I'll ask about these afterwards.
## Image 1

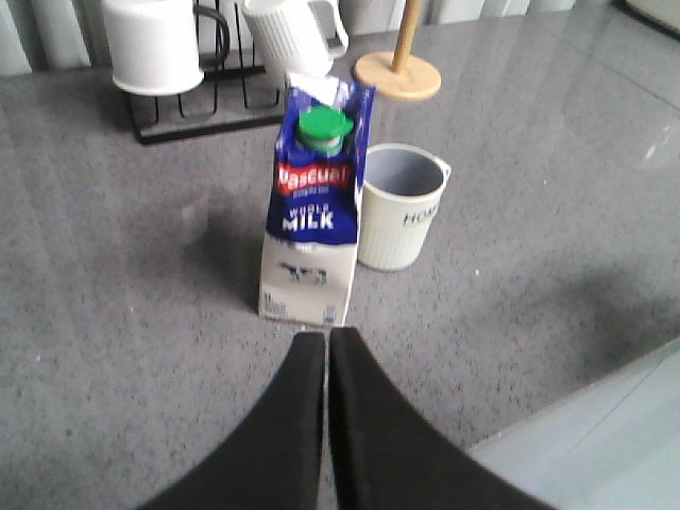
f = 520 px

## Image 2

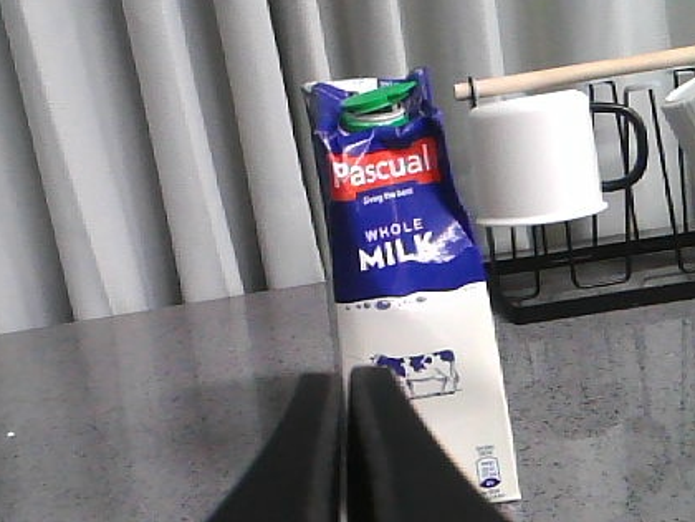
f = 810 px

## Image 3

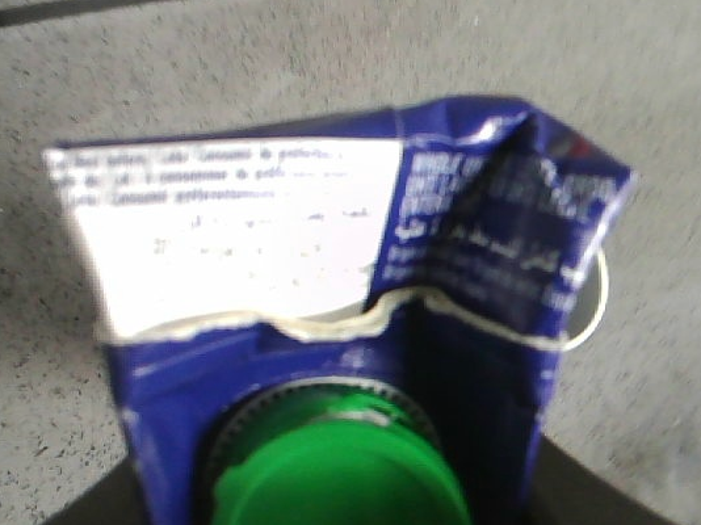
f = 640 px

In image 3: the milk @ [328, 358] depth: 3 inches.
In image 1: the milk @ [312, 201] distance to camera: 14 inches.
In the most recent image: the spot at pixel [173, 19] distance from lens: 16 inches.
